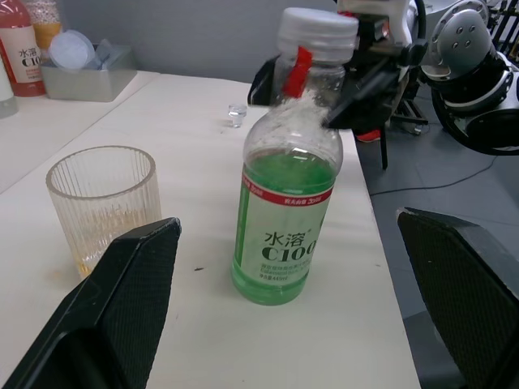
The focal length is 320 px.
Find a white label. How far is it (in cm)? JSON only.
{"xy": [20, 49], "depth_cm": 49.7}
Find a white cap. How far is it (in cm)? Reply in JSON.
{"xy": [325, 32], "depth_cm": 15.4}
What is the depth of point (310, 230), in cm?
21.3
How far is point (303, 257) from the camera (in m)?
0.226
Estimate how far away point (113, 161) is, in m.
0.239
